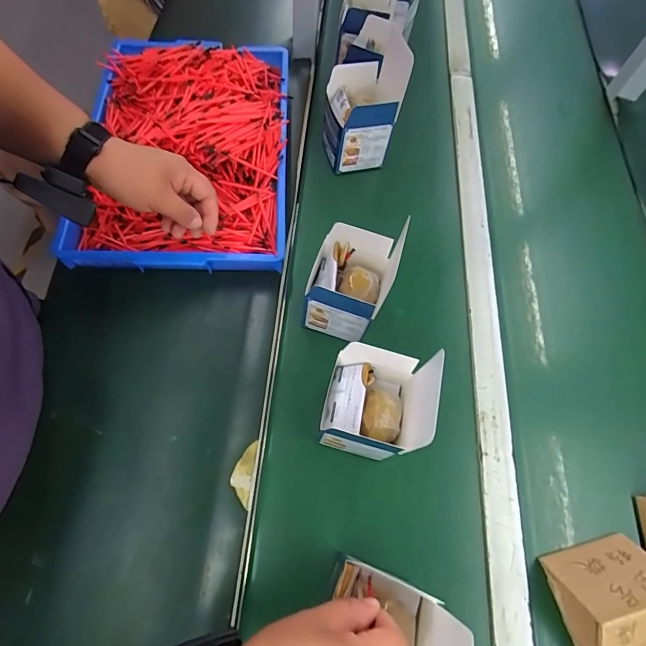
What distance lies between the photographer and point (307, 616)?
0.974 ft

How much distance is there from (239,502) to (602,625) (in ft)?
1.159

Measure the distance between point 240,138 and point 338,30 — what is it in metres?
0.287

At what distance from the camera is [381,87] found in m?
0.590

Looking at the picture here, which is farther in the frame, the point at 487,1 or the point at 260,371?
the point at 487,1

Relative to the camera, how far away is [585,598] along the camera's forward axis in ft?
1.331

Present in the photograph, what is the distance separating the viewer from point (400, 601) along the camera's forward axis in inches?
15.25

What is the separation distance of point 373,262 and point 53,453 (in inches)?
17.29

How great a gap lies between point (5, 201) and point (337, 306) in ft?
1.364

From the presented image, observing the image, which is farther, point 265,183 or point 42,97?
point 265,183

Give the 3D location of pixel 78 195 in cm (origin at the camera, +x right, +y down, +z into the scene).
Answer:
(-23.9, -12.5, 39.6)

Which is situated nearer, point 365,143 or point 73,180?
point 73,180

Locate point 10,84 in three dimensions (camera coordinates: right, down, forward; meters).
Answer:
(-0.285, -0.218, 0.363)

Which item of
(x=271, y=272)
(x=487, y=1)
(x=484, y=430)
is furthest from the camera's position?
(x=487, y=1)

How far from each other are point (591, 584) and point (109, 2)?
1736 millimetres

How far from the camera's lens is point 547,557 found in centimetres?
46.1

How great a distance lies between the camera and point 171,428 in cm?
47.5

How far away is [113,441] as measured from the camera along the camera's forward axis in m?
0.470

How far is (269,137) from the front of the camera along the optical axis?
0.558 metres

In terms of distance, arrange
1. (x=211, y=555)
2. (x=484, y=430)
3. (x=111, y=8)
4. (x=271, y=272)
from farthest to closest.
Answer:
1. (x=111, y=8)
2. (x=271, y=272)
3. (x=484, y=430)
4. (x=211, y=555)

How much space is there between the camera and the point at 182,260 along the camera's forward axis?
20.11 inches

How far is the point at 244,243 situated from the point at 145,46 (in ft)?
1.354

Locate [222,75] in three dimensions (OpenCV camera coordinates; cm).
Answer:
(-15.1, -37.3, 60.2)
